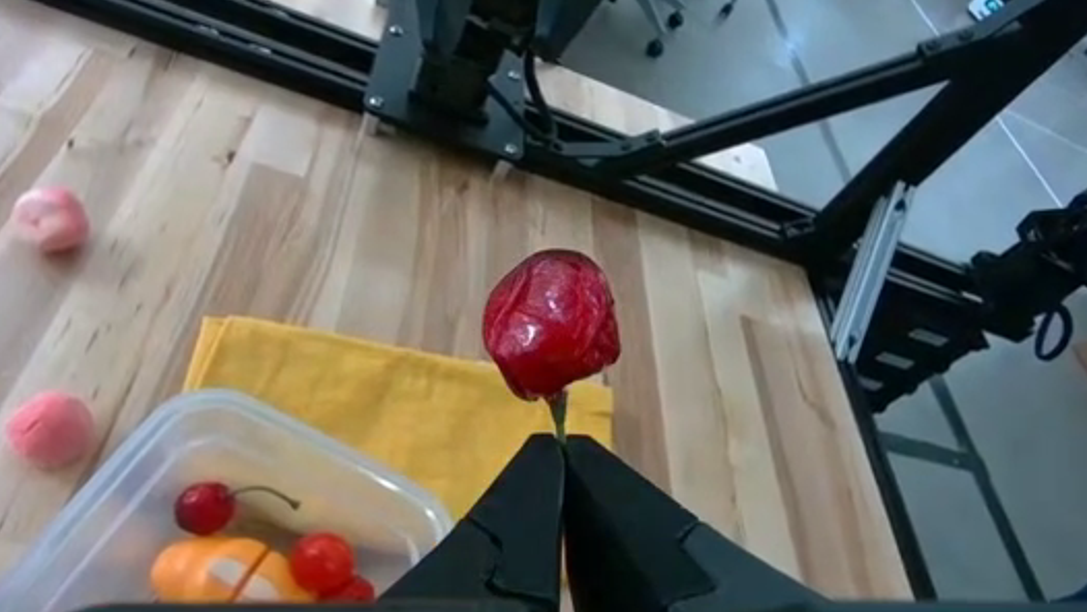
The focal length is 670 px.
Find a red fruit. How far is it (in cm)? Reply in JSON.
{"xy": [550, 323], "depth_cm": 10.0}
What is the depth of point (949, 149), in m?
0.53
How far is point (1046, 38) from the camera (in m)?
0.45
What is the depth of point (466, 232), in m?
0.49
